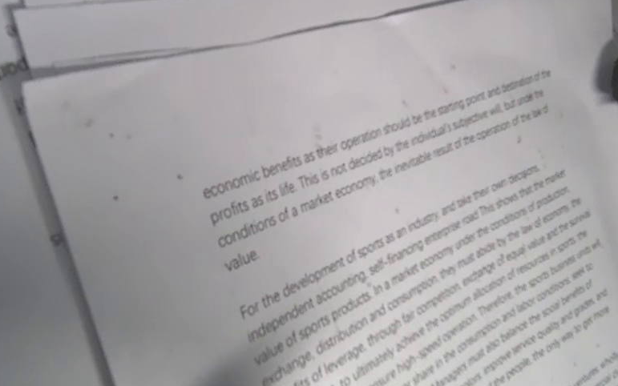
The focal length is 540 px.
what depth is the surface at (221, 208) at 0.126 m, roughly.
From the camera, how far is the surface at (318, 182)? Depth: 0.144 m.
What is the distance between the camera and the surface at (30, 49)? Approximately 0.104 m.
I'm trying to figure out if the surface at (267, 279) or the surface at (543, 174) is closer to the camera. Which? The surface at (267, 279) sits closer.
